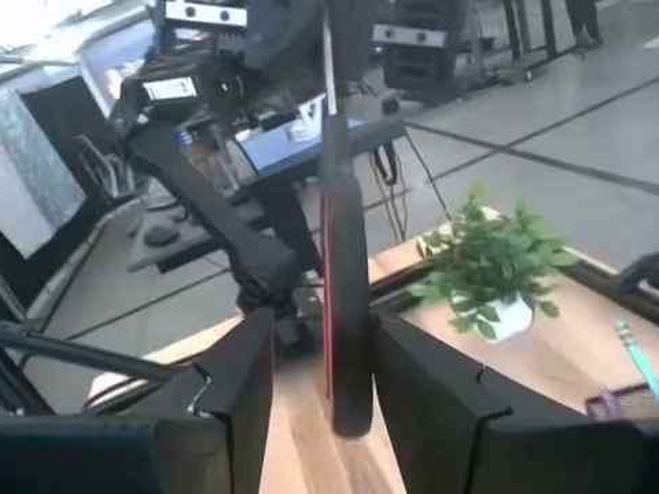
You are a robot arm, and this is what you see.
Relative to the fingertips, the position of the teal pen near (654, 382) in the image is lower.
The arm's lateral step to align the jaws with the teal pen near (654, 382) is 249 mm to the right.
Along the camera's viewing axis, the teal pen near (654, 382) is 308 mm out.
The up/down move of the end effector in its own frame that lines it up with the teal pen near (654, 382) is 140 mm down.
